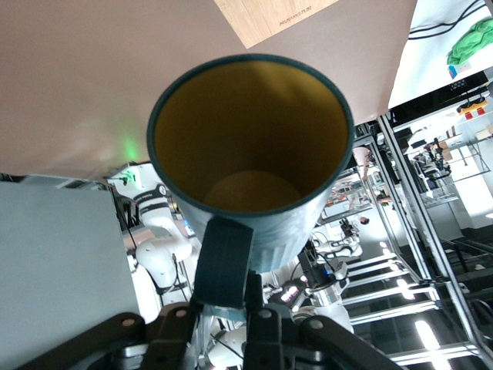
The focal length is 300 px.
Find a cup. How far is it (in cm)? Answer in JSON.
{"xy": [250, 134], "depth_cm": 17.2}
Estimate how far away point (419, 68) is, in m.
1.107
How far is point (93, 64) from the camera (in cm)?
57.5
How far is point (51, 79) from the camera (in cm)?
57.6
